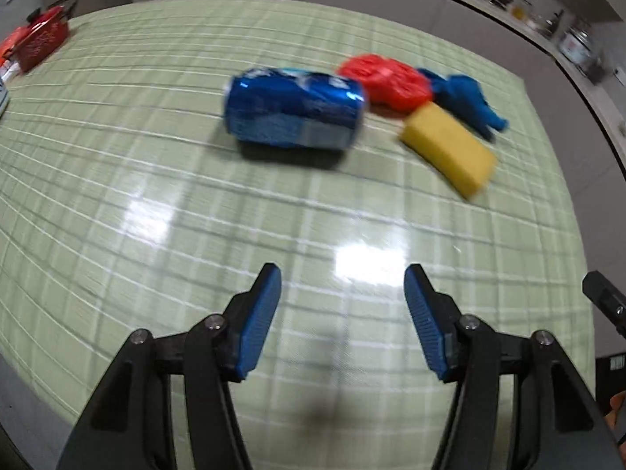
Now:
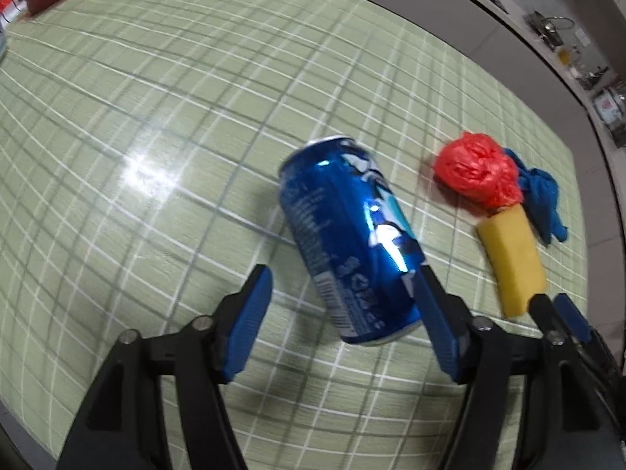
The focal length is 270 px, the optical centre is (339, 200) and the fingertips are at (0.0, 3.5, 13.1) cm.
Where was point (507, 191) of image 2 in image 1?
[405, 87]
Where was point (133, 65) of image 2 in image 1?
[115, 78]
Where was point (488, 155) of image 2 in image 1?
[377, 62]
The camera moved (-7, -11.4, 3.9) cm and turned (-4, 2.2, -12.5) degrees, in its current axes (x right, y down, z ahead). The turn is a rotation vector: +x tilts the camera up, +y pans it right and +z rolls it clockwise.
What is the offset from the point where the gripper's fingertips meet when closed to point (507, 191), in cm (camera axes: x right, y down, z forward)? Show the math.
Match in image 1: (405, 87)
Lens distortion: too large to triangulate
Estimated depth ≈ 21.7 cm
Right of the camera ≈ 15.7 cm
Down from the camera ≈ -0.9 cm
From the fingertips = (right, down, depth) − fingertips = (15.7, -0.9, 21.7) − (0.0, 3.5, 13.1) = (15.7, -4.4, 8.6) cm
If I closed now, would that point be between the fingertips? no
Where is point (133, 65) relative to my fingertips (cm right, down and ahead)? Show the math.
Match in image 1: (115, 78)
Lens distortion: too large to triangulate
Estimated depth ≈ 17.8 cm
Right of the camera ≈ -19.7 cm
Down from the camera ≈ -13.0 cm
From the fingertips = (right, down, depth) − fingertips = (-19.7, -13.0, 17.8) − (0.0, 3.5, 13.1) = (-19.7, -16.5, 4.7) cm
If I closed now, would that point be between the fingertips? no
